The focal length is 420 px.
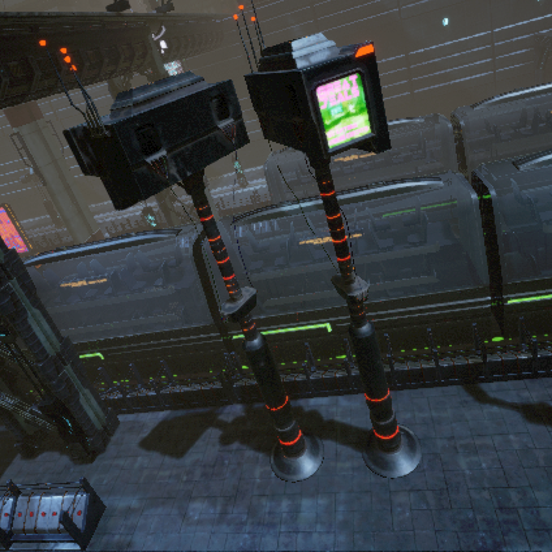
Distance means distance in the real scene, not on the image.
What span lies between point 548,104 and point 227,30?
80.5 ft

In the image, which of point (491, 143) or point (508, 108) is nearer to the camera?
point (491, 143)

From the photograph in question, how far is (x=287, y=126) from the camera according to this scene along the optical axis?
6.49 m

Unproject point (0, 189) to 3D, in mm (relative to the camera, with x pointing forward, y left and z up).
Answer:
(40844, 27357, 8846)

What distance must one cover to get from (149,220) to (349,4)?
20941 millimetres

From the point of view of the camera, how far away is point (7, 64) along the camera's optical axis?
10817 millimetres

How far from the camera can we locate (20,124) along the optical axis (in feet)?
76.3

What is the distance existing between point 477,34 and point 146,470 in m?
32.8

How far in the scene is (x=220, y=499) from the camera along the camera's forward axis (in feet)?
36.9

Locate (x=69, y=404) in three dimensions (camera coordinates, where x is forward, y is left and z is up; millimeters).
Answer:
(12577, 5894, -3541)

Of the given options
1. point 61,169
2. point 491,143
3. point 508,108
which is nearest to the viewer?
point 491,143

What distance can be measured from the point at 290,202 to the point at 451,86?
2484 cm

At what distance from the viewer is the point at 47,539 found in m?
11.5

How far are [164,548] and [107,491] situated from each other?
2.74 metres

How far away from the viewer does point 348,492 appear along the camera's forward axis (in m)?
10.4

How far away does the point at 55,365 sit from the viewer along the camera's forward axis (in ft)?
39.6

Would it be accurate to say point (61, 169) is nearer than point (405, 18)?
Yes

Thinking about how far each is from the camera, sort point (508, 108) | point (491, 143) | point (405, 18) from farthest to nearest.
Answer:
point (508, 108) > point (405, 18) > point (491, 143)

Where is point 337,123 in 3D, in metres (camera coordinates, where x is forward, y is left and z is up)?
(5.56, -0.86, 2.15)

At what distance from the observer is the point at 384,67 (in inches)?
1171

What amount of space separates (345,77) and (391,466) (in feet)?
29.3

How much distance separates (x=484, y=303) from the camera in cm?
1204

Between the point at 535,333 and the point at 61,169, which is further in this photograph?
the point at 61,169
